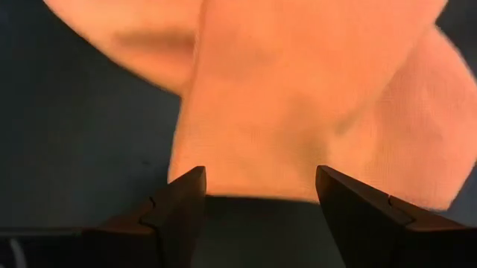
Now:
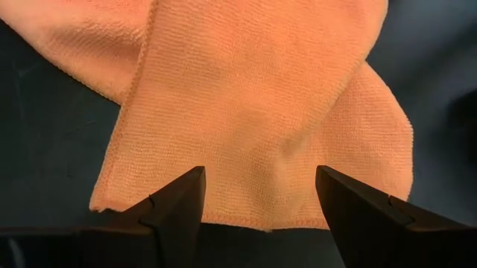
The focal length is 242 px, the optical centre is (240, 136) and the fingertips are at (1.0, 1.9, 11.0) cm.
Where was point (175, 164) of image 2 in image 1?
[233, 149]
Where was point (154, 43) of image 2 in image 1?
[206, 36]
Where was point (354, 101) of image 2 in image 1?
[417, 72]
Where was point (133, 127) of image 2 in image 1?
[193, 117]
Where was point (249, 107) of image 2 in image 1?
[299, 91]
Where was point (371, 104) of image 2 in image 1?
[436, 74]
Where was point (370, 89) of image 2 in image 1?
[436, 58]
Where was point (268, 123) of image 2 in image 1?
[319, 105]
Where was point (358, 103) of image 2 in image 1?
[422, 74]
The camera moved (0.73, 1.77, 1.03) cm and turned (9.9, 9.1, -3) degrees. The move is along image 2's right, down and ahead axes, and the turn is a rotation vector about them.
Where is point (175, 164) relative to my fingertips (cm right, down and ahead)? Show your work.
Match in image 1: (233, 149)
Lens distortion: small
Corrected for the turn = (233, 149) rotated by (-9.9, -9.1, 3) degrees = (191, 191)
Disparity in y = 191 - 164 = 27 px
Pixels from centre = 191 - 136 = 55 px
Depth = (focal length * move down - pixels from centre * move ahead) / disparity = (242 * 1.77 - 55 * 1.03) / 27 = (428.34 - 56.65) / 27 = 371.69 / 27 = 13.8 cm
Right of the camera = (x - centre x) * depth / focal length = (175 - 240) * 13.8 / 242 = -3.7 cm
Down from the camera = (y - centre y) * depth / focal length = (164 - 136) * 13.8 / 242 = 1.6 cm
From the fingertips = (right, down, depth) - fingertips = (-3.7, 1.6, 13.8) - (1.0, 1.9, 11.0) = (-4.7, -0.3, 2.8) cm
Is that point where the fingertips would close? no
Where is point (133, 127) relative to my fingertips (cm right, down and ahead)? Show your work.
Match in image 1: (193, 117)
Lens distortion: small
Corrected for the turn = (193, 117) rotated by (-9.9, -9.1, 3) degrees = (151, 155)
Disparity in y = 155 - 127 = 28 px
Pixels from centre = 155 - 136 = 19 px
Depth = (focal length * move down - pixels from centre * move ahead) / disparity = (242 * 1.77 - 19 * 1.03) / 28 = (428.34 - 19.57) / 28 = 408.77 / 28 = 14.6 cm
Right of the camera = (x - centre x) * depth / focal length = (133 - 240) * 14.6 / 242 = -6.5 cm
Down from the camera = (y - centre y) * depth / focal length = (127 - 136) * 14.6 / 242 = -0.5 cm
From the fingertips = (right, down, depth) - fingertips = (-6.5, -0.5, 14.6) - (1.0, 1.9, 11.0) = (-7.5, -2.4, 3.6) cm
Is that point where the fingertips would close? no
